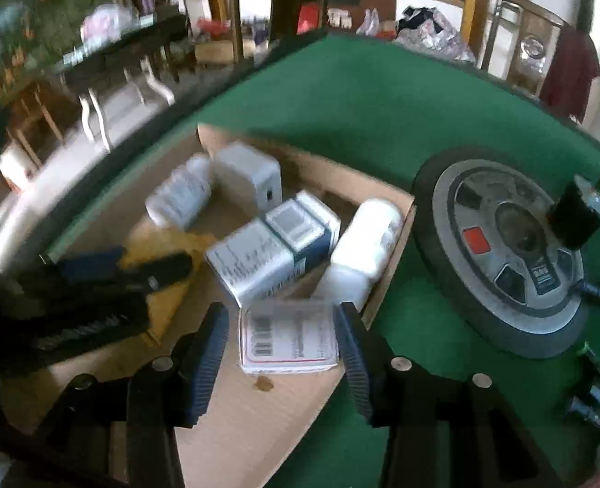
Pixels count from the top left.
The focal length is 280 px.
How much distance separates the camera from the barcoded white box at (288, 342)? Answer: roughly 4.7in
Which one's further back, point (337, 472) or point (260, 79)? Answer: point (260, 79)
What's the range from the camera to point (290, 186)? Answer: roughly 8.6in
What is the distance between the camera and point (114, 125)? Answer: roughly 64.5in
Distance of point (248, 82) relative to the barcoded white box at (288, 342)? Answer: roughly 13.8in
